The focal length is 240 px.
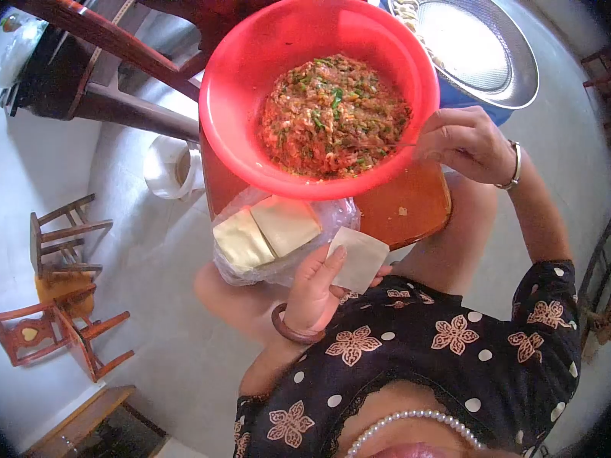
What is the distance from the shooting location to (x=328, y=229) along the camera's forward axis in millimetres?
338

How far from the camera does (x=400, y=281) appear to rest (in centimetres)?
44.8

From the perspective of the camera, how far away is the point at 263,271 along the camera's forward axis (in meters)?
0.323

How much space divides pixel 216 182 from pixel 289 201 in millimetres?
181

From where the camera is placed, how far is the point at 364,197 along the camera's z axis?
372mm

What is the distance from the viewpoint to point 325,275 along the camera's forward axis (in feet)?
0.840

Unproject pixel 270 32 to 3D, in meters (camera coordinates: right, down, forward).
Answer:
(-0.054, -0.317, 0.277)

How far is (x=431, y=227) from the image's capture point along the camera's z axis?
1.183 feet

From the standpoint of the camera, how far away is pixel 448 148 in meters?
0.175

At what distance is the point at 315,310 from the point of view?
259mm

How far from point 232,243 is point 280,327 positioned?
13.2 cm

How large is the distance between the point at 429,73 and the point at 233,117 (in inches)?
11.56

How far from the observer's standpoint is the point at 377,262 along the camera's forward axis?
269mm

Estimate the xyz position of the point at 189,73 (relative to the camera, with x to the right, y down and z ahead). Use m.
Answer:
(-0.215, -0.292, 0.331)

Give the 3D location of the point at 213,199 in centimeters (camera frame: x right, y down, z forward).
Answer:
(-17.1, -5.4, 41.2)

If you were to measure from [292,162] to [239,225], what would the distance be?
4.76 inches
